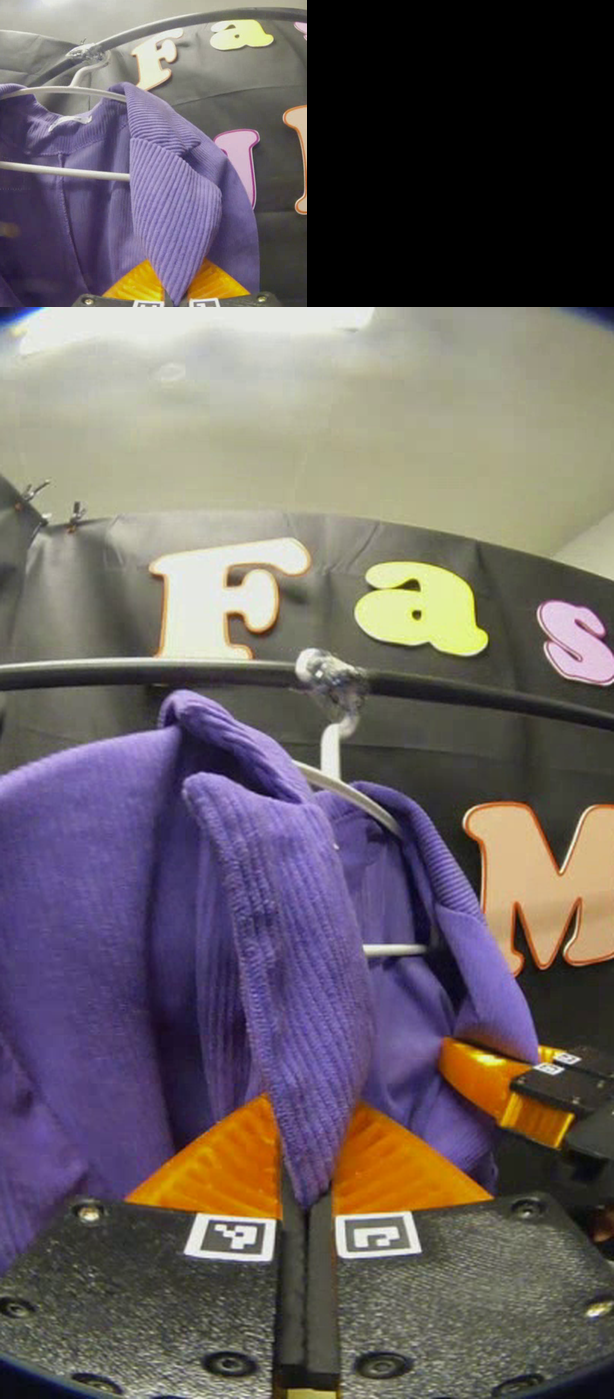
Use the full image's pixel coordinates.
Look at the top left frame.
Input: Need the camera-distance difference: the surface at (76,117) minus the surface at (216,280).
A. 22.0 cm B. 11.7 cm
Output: B.
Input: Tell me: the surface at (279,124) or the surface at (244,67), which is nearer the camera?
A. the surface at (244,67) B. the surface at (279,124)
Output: B.
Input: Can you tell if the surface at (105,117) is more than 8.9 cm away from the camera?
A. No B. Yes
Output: B.
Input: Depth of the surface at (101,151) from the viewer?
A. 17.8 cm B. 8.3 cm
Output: A.
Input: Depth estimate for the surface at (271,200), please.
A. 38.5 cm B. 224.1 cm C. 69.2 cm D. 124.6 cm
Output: A.
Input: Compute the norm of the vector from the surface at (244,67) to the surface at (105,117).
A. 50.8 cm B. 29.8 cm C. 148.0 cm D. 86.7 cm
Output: A.
